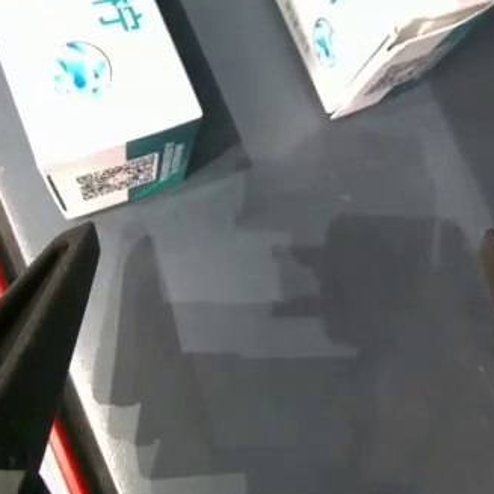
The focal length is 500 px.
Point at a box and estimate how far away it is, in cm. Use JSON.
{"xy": [111, 112], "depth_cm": 11.3}
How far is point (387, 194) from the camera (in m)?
0.182
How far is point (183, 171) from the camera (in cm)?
15.5
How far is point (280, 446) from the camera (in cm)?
16.0
